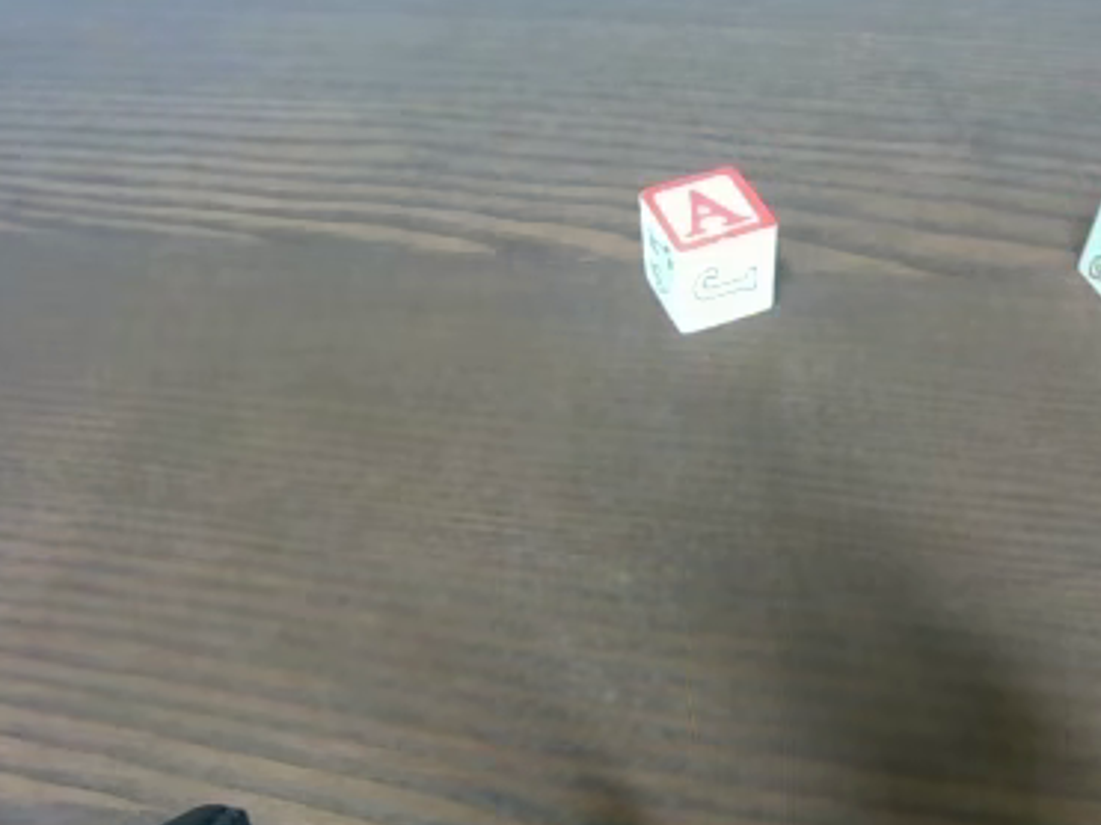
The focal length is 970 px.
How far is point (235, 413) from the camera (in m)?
0.262
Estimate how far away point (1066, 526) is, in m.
0.237
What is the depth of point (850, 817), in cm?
19.7
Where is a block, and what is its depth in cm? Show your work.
Location: (707, 224)
Edges: (694, 177), (730, 321)
Size in pixels = √((730 - 694)² + (321 - 177)²) = 148 px
True size ≈ 4.1 cm
Depth = focal length · true size / size in pixels = 970 · 4.1 / 148 = 26.9 cm
